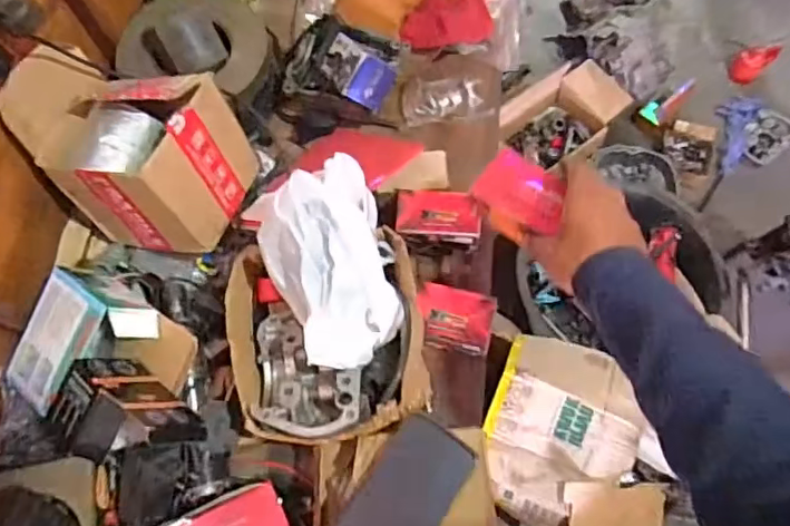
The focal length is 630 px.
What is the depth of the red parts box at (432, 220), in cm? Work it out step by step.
Edges: (396, 209), (481, 220)
True span ≈ 10.5 cm
Span in pixels = sqrt((481 - 396)^2 + (220 - 209)^2) = 86 px
Depth = focal length * true span / span in pixels = 630 * 10.5 / 86 = 76.9 cm
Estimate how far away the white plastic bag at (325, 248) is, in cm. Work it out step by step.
Edges: (292, 171), (369, 362)
True span ≈ 20.6 cm
Span in pixels = sqrt((369 - 292)^2 + (362 - 171)^2) = 206 px
Depth = focal length * true span / span in pixels = 630 * 20.6 / 206 = 63.0 cm
